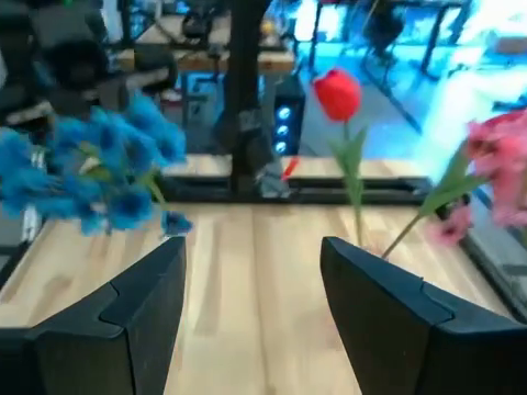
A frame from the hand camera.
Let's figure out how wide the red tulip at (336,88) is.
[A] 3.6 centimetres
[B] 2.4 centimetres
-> A
